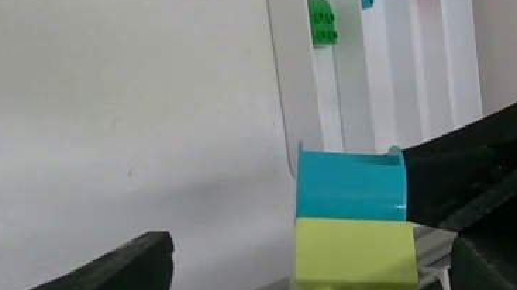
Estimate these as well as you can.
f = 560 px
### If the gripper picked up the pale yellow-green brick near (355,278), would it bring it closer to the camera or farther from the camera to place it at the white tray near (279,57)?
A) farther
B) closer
A) farther

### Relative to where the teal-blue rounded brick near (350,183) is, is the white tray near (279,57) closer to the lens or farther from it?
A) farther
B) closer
A) farther

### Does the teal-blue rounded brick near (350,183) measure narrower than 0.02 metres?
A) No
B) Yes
A) No

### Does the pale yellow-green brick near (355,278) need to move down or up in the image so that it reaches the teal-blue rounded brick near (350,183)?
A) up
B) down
A) up

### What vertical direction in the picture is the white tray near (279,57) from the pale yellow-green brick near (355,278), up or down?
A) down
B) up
B) up

